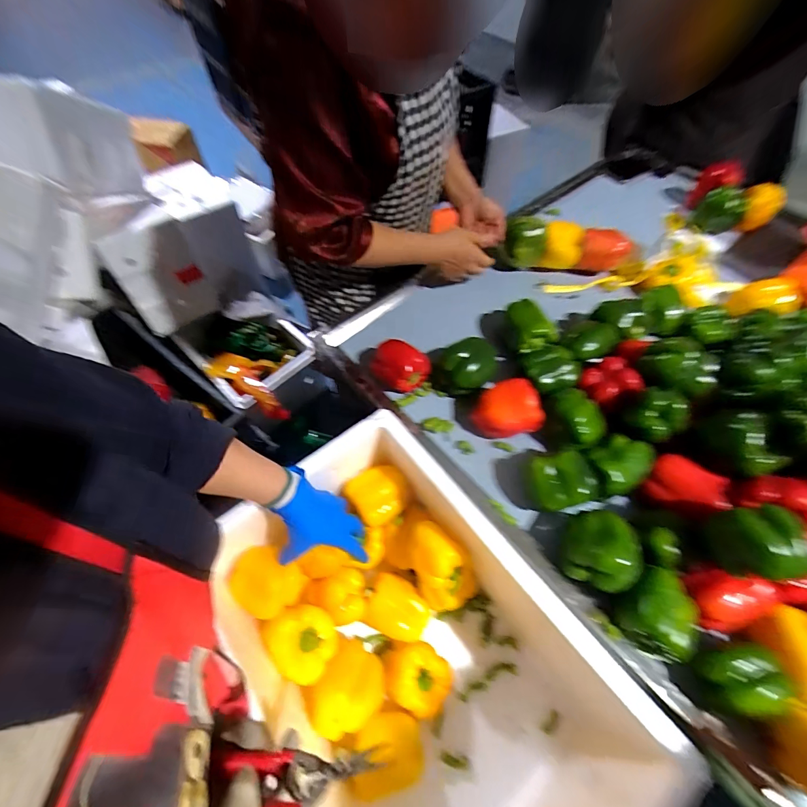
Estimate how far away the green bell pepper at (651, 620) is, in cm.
45.8
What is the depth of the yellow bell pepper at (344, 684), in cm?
54.0
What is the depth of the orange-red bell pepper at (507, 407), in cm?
60.4
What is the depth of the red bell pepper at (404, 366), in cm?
66.6
